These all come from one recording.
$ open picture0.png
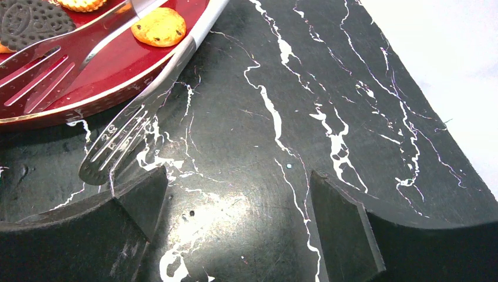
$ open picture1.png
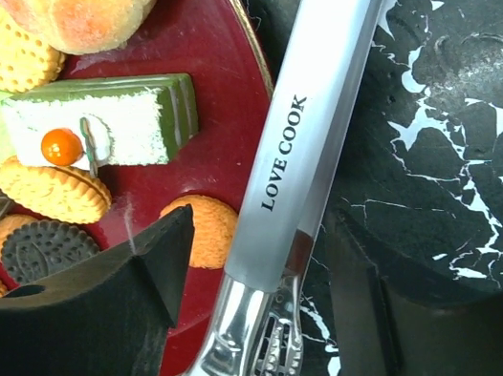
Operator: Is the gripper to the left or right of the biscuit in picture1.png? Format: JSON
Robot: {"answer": "right"}
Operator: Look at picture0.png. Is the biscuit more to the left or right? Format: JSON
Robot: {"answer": "left"}
